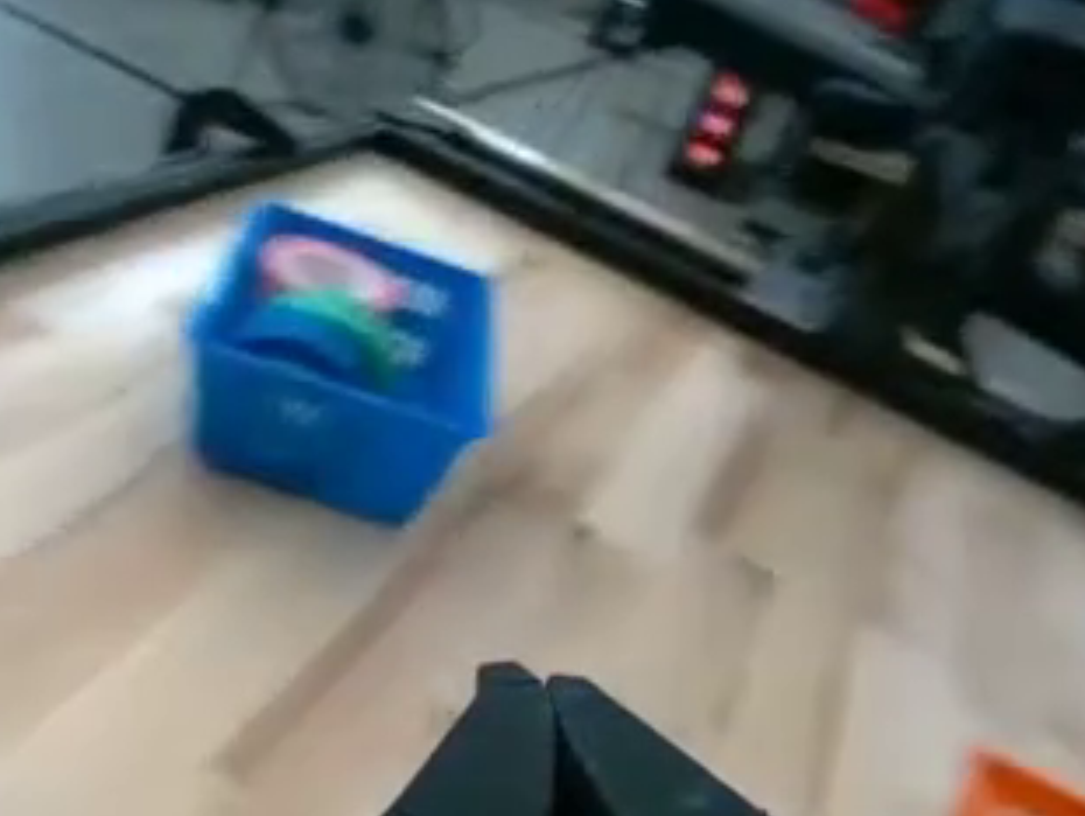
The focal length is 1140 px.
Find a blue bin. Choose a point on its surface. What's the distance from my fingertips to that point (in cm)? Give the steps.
Where the fingertips would meet: at (545, 730), depth ≈ 11.0 cm
Blue bin: at (355, 446), depth ≈ 41.7 cm
Forward = object depth - fingertip depth = 41.7 - 11.0 = 30.7 cm
Right of the fingertips ≈ -4.1 cm
Down from the fingertips ≈ -5.0 cm
Straight-line distance = √(forward² + right² + down²) = √(30.7² + (-4.1)² + (-5.0)²) = 31.4 cm
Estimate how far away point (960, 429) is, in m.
0.717
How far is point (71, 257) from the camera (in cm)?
53.0
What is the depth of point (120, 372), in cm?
46.6
